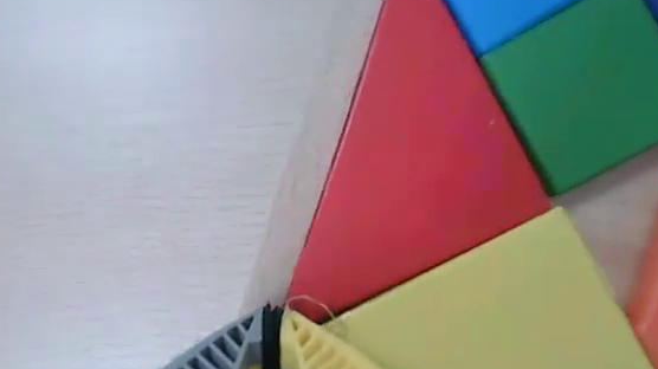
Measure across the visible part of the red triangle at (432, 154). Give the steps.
Actual span ≈ 5.3 cm
Edge pixels: (345, 126), (543, 191)
Span in pixels = √((543 - 345)² + (191 - 126)²) = 208 px
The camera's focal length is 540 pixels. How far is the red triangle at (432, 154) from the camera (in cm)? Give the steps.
Depth = focal length · actual span / span in pixels = 540 · 5.3 / 208 = 13.8 cm
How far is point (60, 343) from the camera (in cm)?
15.9
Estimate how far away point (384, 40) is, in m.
0.144
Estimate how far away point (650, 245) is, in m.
0.142
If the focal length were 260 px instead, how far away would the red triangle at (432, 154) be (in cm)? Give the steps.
Depth = focal length · actual span / span in pixels = 260 · 5.3 / 208 = 6.6 cm
